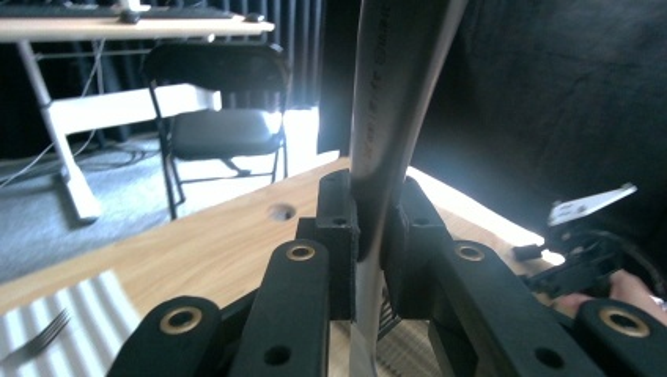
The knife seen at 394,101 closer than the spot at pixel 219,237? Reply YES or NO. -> YES.
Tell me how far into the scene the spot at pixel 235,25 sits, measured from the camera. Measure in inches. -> 55.7 in.
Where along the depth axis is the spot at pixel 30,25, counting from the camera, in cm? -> 105.5 cm.
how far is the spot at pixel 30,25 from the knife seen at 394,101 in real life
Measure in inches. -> 57.3 in.
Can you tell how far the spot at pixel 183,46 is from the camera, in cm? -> 95.0 cm.
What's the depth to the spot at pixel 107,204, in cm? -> 155.0 cm.
